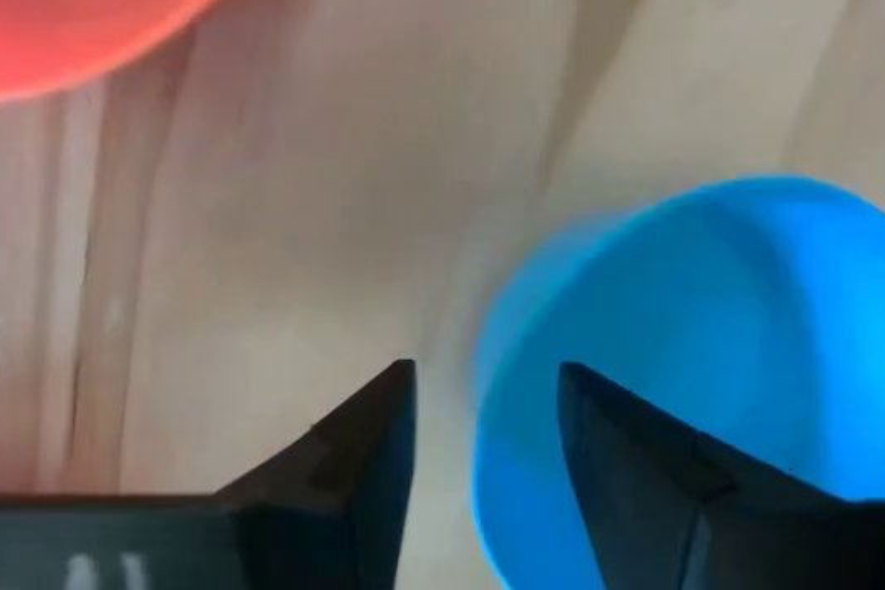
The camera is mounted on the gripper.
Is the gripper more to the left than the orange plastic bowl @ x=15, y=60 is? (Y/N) N.
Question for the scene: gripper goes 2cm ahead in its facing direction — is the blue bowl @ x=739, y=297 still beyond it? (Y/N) Y.
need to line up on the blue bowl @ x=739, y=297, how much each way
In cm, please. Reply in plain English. 7.0cm right and 0.5cm up to line up with the blue bowl @ x=739, y=297.
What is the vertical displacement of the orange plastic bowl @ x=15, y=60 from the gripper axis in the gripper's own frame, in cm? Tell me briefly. Jog 6.2cm up.
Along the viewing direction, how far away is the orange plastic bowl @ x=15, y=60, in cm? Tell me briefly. Roughly 9.1cm from the viewpoint.
